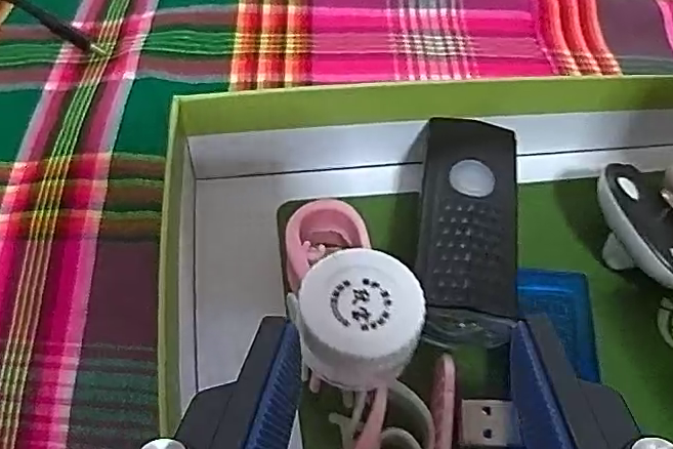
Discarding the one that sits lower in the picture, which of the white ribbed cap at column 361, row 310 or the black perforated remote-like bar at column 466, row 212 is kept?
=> the black perforated remote-like bar
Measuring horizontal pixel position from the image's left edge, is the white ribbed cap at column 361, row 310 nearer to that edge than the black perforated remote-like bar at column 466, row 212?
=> yes
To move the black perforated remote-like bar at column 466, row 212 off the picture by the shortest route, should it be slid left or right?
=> right
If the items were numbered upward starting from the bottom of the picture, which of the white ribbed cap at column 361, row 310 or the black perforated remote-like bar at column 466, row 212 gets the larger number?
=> the black perforated remote-like bar
